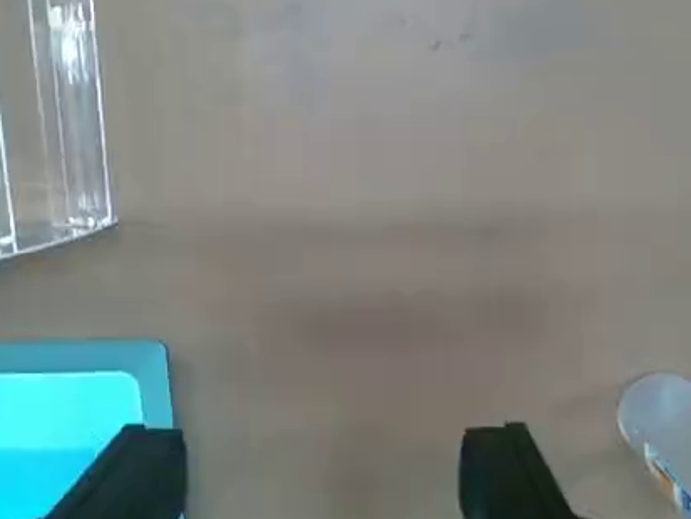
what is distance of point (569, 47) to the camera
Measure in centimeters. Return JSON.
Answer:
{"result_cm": 56.7}
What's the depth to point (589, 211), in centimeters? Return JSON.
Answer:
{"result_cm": 60.4}
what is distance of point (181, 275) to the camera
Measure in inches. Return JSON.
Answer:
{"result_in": 25.1}
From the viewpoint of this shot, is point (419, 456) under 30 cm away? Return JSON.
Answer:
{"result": false}
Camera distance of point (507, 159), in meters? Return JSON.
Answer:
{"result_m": 0.595}
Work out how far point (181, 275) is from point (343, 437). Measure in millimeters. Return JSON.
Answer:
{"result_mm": 234}
